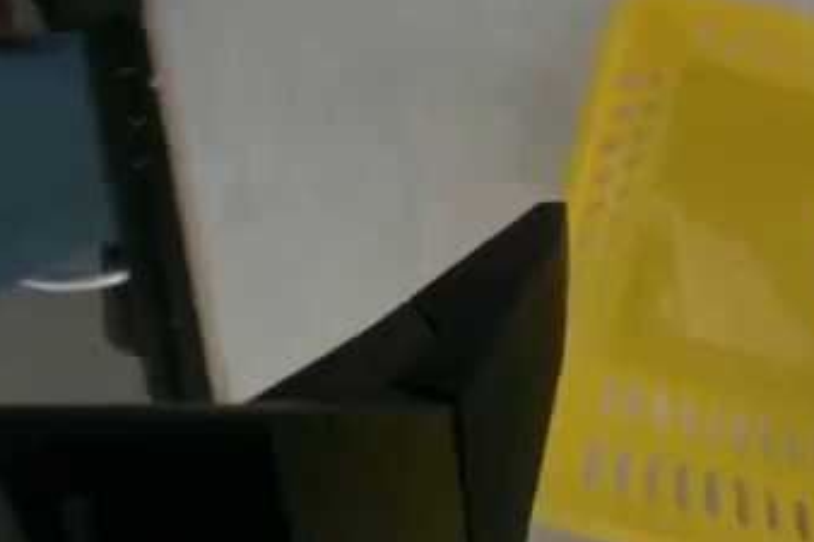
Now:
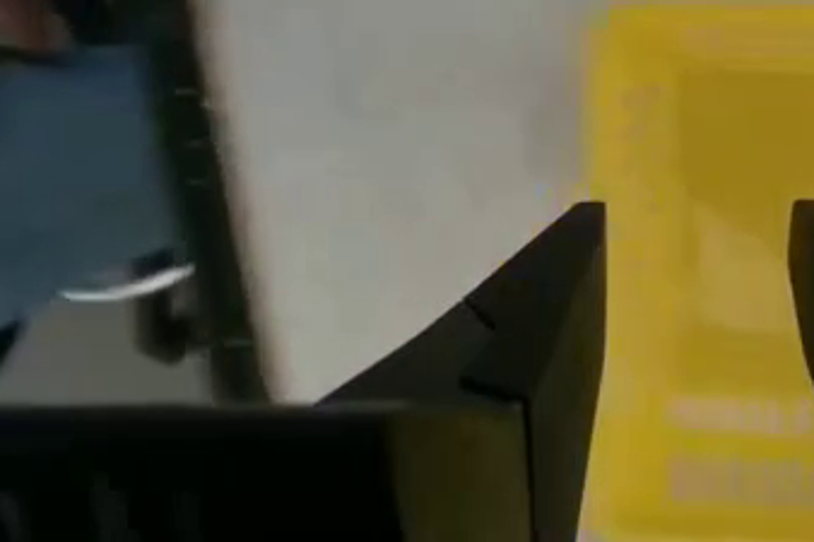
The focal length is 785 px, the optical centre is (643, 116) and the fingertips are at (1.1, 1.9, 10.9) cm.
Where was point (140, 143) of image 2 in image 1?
[85, 126]
